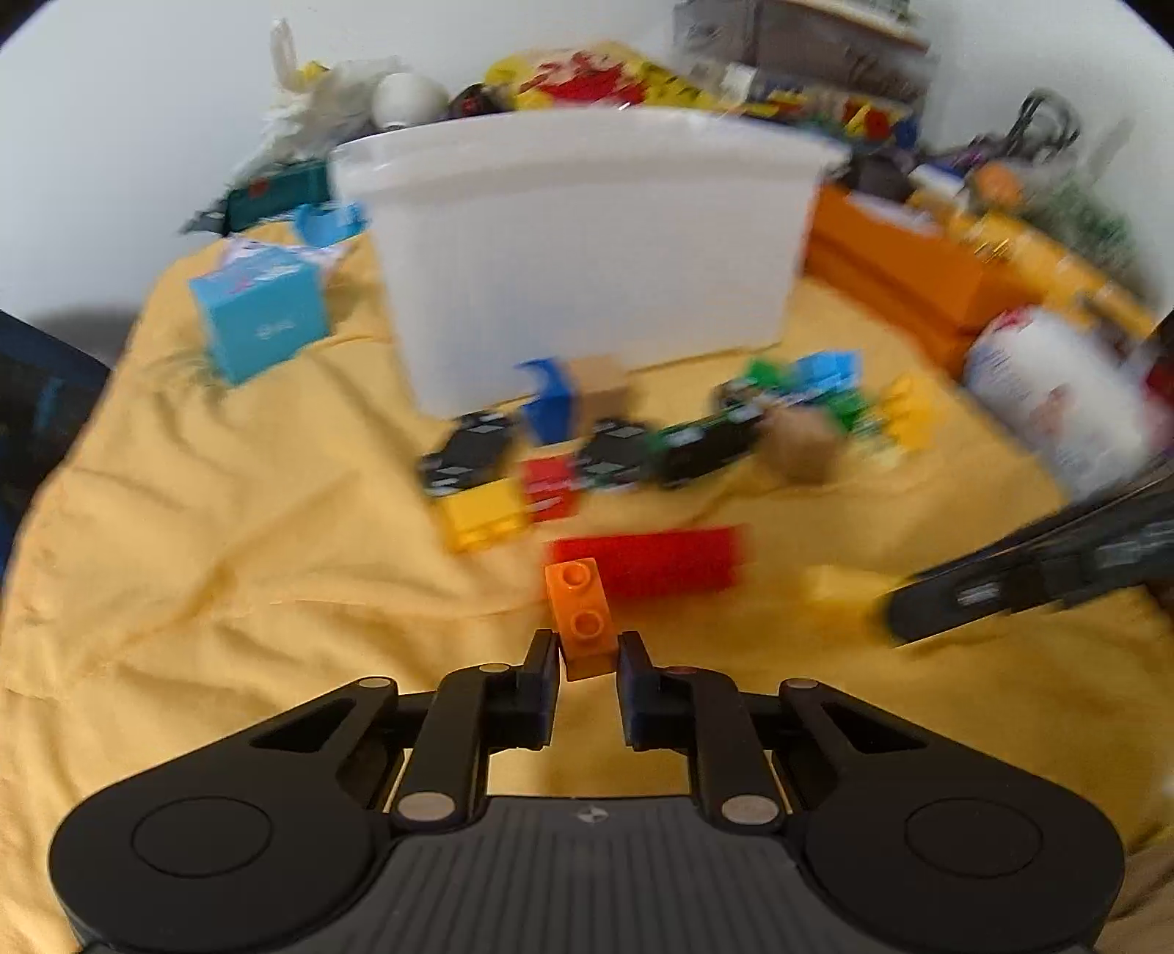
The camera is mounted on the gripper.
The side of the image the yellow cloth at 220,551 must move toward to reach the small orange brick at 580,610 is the right.
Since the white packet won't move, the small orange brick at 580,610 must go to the right in the image to meet it.
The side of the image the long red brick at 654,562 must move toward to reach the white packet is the right.
